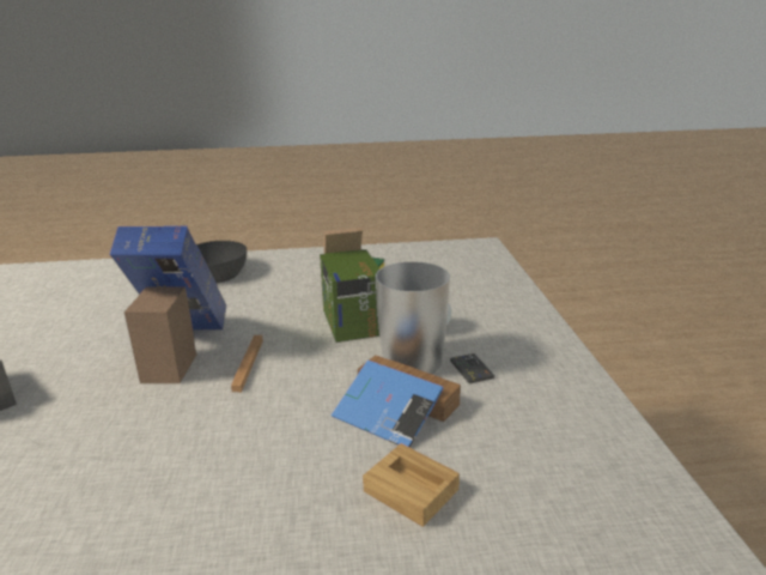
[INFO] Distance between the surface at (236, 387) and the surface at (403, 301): 23.9 cm
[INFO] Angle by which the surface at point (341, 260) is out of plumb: 90 deg
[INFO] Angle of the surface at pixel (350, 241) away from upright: 21 deg
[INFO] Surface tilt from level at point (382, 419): 25 deg
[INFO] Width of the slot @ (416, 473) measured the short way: 2.0 cm
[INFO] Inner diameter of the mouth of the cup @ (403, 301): 9.2 cm
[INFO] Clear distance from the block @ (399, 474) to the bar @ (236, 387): 23.3 cm
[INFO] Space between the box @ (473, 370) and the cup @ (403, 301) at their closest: 1.1 cm
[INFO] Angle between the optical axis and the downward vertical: 65 deg
